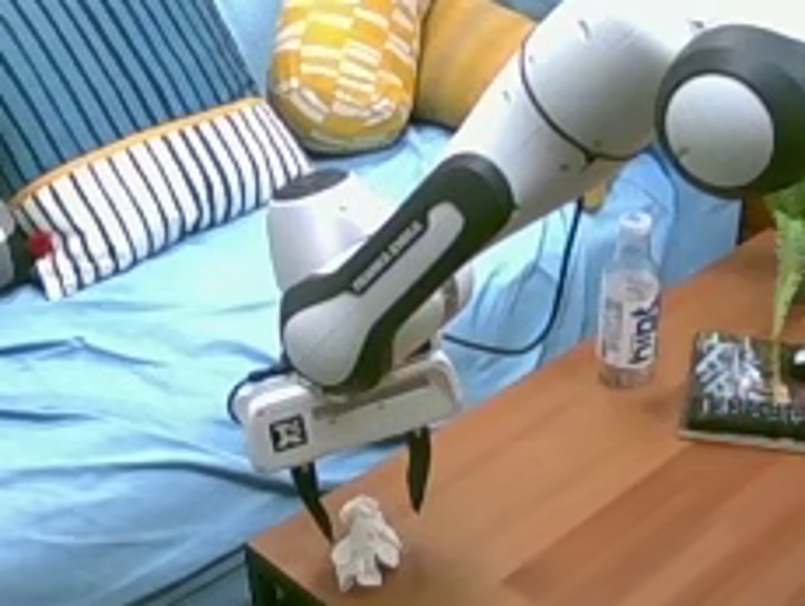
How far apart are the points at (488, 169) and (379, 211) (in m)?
0.205
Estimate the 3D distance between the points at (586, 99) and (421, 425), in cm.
45.3
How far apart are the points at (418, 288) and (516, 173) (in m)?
0.114
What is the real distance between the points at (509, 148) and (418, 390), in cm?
36.3
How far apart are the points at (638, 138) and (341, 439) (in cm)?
45.3
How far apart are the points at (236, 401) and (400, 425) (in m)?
0.152
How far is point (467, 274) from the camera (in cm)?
113.7
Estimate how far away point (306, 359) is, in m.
1.062
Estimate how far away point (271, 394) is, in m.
1.213
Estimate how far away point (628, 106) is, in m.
0.908
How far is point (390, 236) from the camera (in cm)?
99.4
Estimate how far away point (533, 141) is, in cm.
94.4
